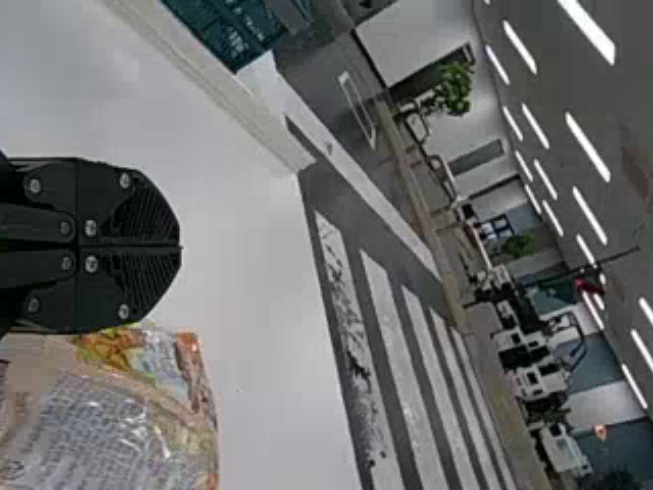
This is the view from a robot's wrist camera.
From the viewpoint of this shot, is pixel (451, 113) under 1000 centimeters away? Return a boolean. True
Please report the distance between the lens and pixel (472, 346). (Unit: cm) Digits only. 663
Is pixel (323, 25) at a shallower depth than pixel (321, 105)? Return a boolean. False
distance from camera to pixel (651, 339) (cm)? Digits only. 804
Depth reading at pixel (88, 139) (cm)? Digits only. 39
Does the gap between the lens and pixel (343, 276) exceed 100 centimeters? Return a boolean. True
